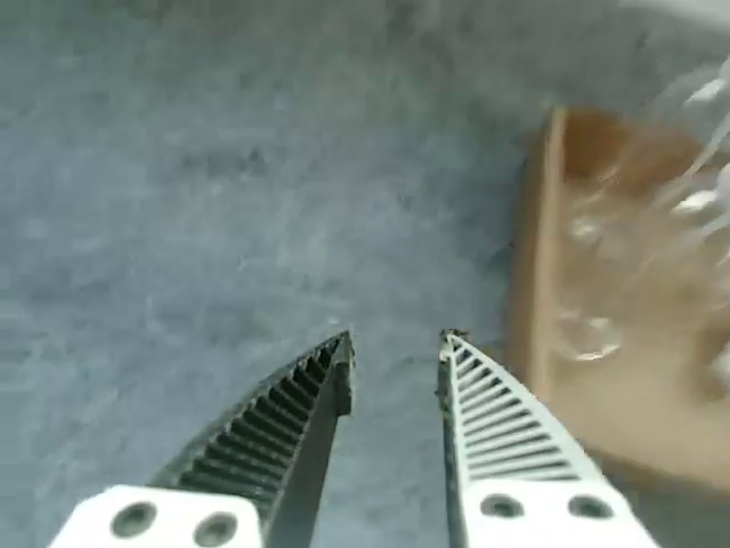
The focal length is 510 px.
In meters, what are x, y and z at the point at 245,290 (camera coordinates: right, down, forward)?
(-0.051, 0.008, 0.222)

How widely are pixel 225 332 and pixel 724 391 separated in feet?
0.709

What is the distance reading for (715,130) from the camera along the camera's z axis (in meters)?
0.298

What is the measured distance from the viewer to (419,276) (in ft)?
0.767

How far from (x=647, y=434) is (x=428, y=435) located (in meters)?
0.091

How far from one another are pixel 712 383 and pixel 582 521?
0.197 meters

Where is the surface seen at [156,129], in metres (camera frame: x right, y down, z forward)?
(-0.102, -0.071, 0.256)

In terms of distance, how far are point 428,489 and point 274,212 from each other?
136 mm

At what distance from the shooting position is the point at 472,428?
9.5cm

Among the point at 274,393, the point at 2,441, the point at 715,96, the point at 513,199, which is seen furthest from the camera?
the point at 715,96

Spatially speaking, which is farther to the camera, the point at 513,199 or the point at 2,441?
the point at 513,199

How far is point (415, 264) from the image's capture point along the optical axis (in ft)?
0.777

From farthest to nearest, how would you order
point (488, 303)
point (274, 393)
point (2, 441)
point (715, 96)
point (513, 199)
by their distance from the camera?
point (715, 96)
point (513, 199)
point (488, 303)
point (2, 441)
point (274, 393)

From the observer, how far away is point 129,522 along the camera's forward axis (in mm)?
74

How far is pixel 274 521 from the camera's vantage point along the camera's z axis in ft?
0.253

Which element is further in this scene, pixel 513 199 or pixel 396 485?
pixel 513 199

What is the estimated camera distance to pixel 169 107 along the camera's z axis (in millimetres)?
263

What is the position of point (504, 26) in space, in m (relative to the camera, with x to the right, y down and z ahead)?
(0.087, -0.152, 0.321)

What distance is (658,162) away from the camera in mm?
250

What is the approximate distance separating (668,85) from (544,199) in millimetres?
164

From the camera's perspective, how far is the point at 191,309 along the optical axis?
0.216 m

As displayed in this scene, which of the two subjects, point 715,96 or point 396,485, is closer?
point 396,485

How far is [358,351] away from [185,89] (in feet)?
0.544
